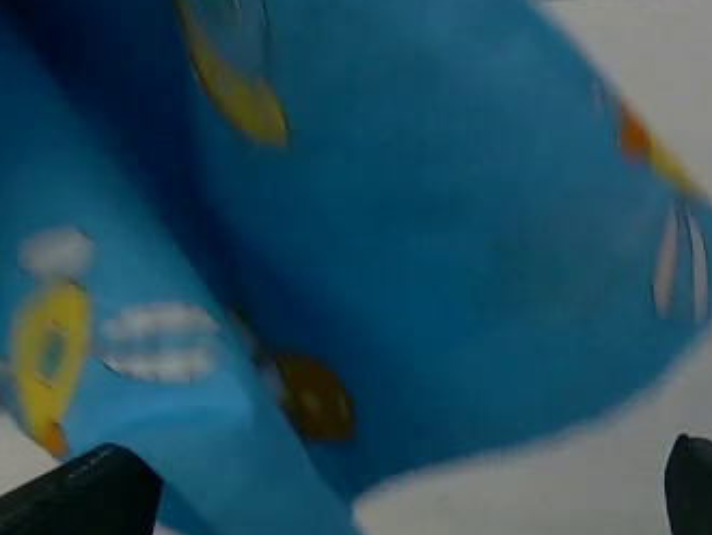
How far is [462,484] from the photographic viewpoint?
464 mm

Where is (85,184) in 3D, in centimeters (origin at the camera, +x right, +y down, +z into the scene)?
(-5.2, -1.6, 16.9)

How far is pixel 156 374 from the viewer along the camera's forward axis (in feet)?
0.47

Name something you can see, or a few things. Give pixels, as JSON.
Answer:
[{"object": "cloth", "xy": [266, 121]}]

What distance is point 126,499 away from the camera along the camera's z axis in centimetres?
13.3

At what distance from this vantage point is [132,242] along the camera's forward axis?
16.1 centimetres

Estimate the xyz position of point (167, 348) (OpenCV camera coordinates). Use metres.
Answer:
(-0.032, 0.014, 0.146)

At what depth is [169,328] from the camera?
0.15 meters

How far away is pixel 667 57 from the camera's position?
1.935ft

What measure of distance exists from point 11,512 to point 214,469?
0.04 m

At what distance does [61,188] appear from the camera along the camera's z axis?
168 mm

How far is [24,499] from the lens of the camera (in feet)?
0.36

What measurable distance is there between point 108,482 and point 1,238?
0.210 ft
